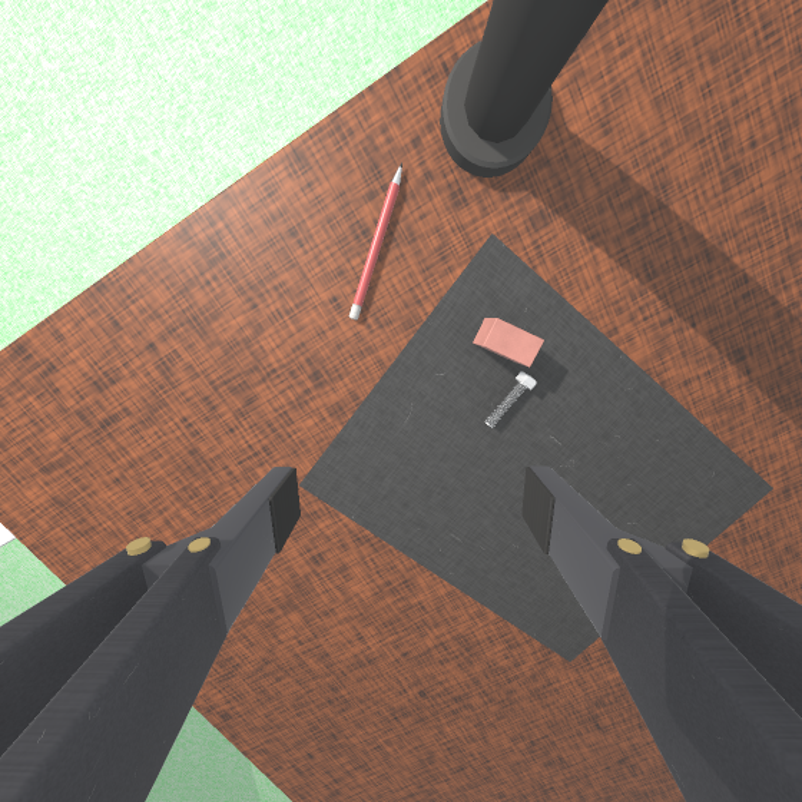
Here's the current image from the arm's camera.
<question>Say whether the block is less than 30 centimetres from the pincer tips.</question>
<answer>Yes</answer>
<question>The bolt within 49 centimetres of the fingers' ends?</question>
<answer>Yes</answer>
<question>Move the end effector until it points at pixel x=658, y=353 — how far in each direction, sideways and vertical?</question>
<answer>Right 25.9 centimetres / up 3.3 centimetres</answer>
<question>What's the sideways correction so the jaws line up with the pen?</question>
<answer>Left 3.2 centimetres</answer>
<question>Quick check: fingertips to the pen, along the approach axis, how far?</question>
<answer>Approx. 20.5 centimetres</answer>
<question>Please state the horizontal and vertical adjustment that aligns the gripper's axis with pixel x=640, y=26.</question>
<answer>Right 19.0 centimetres / up 30.1 centimetres</answer>
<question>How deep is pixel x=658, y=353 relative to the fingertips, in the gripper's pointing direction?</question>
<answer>Approx. 22.4 centimetres</answer>
